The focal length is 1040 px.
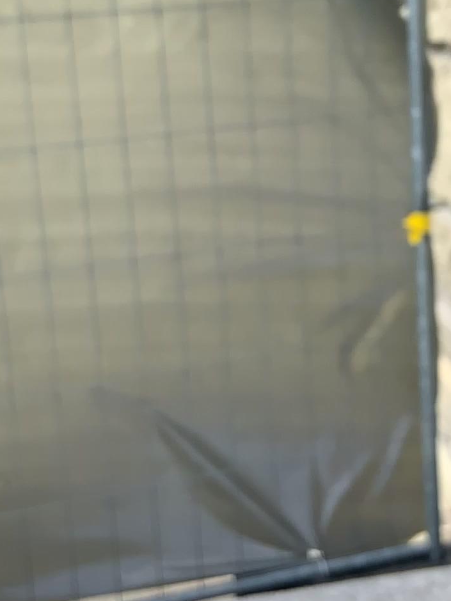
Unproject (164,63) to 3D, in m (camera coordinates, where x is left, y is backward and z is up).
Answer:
(0.15, -2.57, 0.59)

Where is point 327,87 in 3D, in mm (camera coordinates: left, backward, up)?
(-259, -2607, 539)

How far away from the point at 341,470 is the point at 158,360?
0.58 m

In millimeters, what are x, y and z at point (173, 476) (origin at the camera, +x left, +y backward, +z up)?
(141, -2894, -472)

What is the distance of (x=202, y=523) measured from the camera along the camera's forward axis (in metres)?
2.90

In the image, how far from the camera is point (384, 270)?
9.08 ft

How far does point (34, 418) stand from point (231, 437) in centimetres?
55

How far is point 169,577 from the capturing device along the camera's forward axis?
9.34 feet

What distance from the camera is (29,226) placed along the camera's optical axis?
274 centimetres

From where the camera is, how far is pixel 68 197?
2.72 meters

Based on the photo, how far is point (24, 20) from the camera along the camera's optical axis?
2.46 metres

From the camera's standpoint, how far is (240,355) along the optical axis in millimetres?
2932

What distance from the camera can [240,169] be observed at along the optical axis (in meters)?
2.71

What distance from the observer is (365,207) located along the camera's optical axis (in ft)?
8.92

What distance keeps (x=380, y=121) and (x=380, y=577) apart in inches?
43.6
